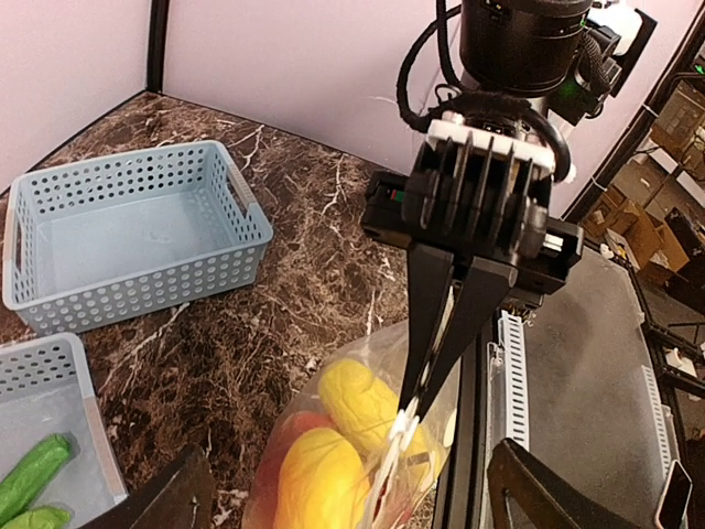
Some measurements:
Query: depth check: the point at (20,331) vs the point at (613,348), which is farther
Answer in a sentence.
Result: Between the point at (20,331) and the point at (613,348), the object deeper in the scene is the point at (613,348).
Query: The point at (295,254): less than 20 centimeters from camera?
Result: Nope.
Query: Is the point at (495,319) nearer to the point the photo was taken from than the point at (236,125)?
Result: Yep.
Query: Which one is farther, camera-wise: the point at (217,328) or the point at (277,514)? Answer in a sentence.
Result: Of the pair the point at (217,328) and the point at (277,514), the one farther out is the point at (217,328).
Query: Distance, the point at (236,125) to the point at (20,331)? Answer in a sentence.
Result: The estimated distance from the point at (20,331) to the point at (236,125) is 53.2 centimeters.
